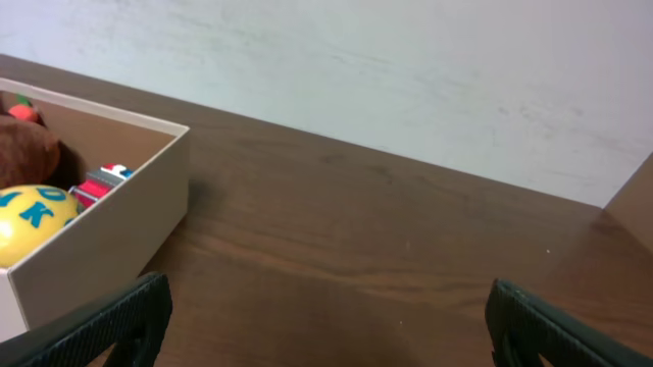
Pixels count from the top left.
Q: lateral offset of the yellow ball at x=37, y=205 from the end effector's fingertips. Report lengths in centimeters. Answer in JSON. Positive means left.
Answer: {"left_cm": 16.8}
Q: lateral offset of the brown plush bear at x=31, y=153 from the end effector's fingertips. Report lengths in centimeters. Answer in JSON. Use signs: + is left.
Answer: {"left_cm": 23.6}
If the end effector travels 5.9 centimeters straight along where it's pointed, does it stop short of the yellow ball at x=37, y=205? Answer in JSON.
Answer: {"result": true}
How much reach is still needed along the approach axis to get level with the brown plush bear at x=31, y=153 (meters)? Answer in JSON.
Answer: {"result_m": 0.176}
